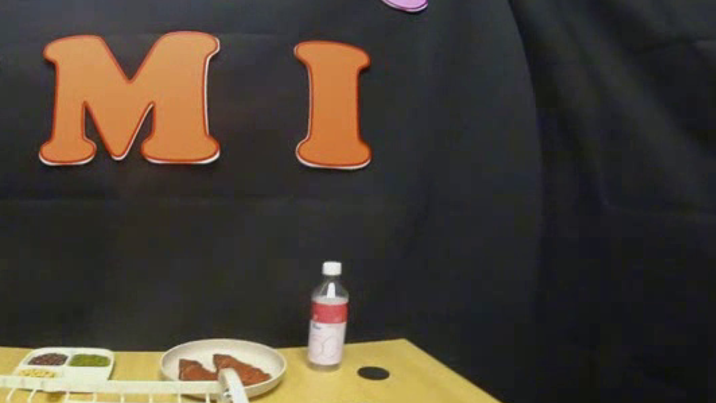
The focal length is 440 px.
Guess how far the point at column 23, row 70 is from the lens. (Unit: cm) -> 64.0
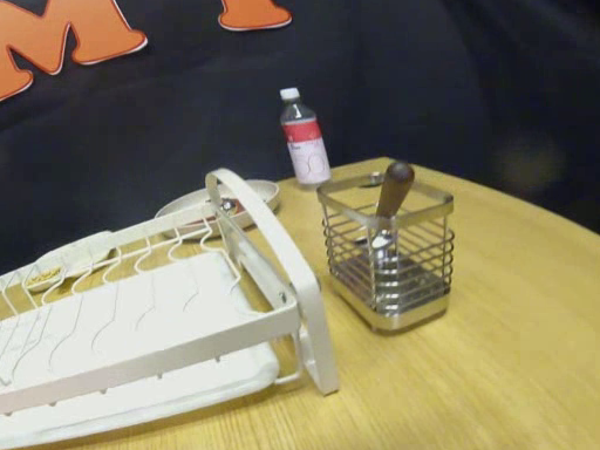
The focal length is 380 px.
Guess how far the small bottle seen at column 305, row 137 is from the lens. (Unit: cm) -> 59.0
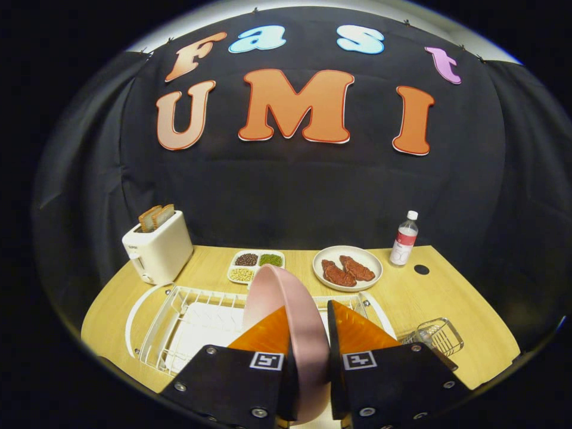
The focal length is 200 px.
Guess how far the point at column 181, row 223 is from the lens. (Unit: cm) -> 49.8
